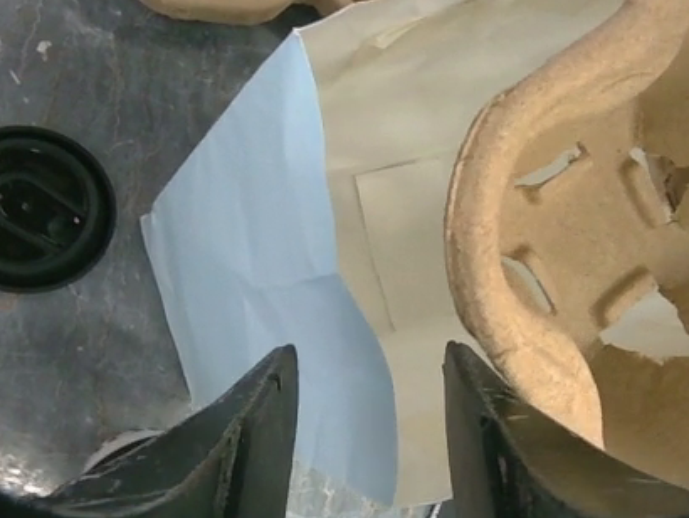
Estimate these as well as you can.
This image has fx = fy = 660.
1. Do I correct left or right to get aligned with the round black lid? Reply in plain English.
For the round black lid, it's left.
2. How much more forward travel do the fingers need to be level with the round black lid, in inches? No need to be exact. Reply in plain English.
The round black lid is 6 inches ahead.
